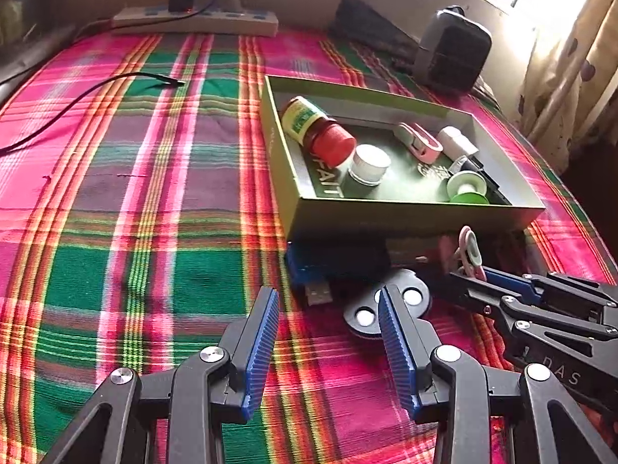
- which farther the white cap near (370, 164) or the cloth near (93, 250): the white cap
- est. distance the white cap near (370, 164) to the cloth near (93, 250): 18.7 centimeters
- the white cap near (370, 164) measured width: 2.6 centimeters
